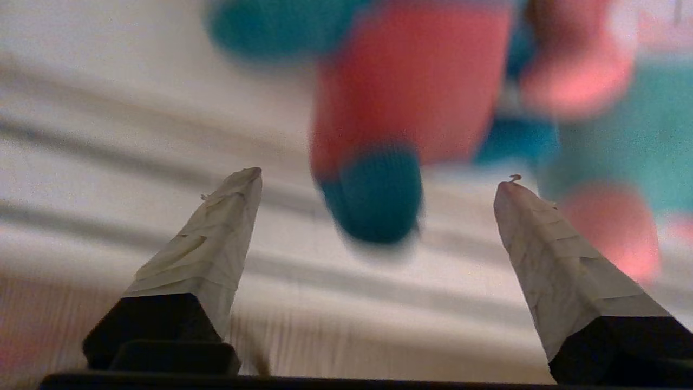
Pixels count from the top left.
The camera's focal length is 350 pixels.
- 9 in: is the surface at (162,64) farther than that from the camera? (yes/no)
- no
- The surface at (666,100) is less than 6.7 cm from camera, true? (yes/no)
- no
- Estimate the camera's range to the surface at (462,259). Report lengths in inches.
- ~9.0 in
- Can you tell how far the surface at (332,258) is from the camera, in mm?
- ~213 mm
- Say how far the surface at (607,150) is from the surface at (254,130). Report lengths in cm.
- ~17.5 cm
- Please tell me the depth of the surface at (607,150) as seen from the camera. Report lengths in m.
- ~0.168 m
